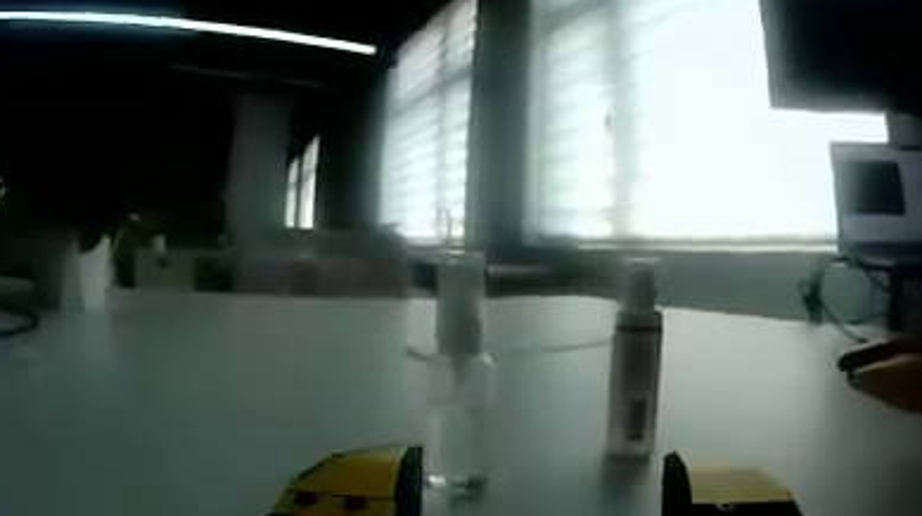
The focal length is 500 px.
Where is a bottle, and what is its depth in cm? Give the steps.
Location: (458, 446)
Edge pixels: (433, 371), (492, 375)
Span in the image = √((492 - 433)² + (375 - 371)²) = 59 px
True span ≈ 2.9 cm
Distance from the camera = focal length × true span / span in the image = 500 × 2.9 / 59 = 24.6 cm
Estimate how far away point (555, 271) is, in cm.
220.1
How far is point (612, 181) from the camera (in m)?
2.06
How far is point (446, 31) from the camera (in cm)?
357.4
